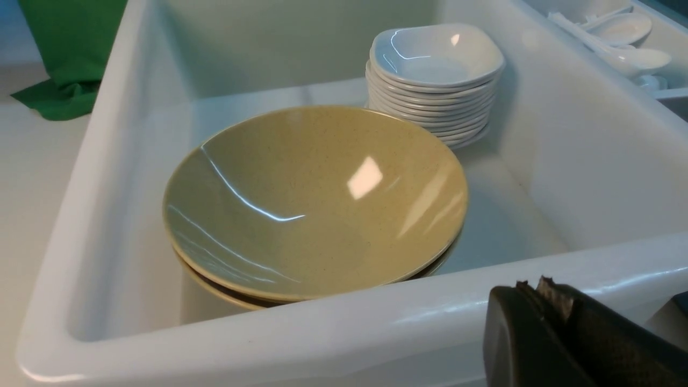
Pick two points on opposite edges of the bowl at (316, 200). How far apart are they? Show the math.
Actual span ~ 21.5 cm
Edge pixels: (166, 230), (463, 171)
Span in pixels = sqrt((463 - 166)**2 + (230 - 171)**2) = 303 px
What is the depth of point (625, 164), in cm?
35.4
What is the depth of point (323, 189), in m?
0.45
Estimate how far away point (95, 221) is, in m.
0.29
